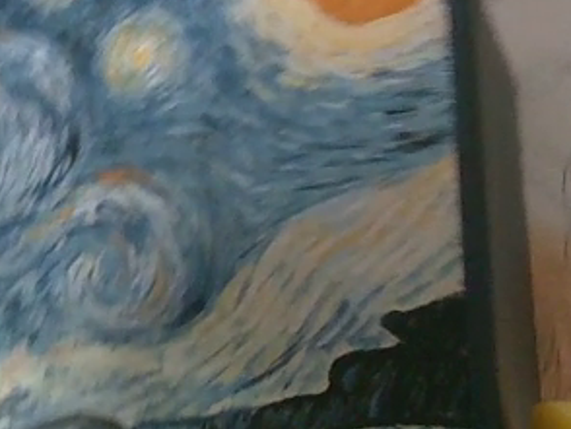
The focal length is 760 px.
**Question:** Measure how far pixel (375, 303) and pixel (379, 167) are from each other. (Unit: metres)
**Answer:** 0.017 meters

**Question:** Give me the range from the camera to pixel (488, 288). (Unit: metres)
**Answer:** 0.094 meters

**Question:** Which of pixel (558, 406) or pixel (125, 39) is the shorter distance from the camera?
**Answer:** pixel (558, 406)

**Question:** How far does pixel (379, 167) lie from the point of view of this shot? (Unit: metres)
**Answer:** 0.101 meters

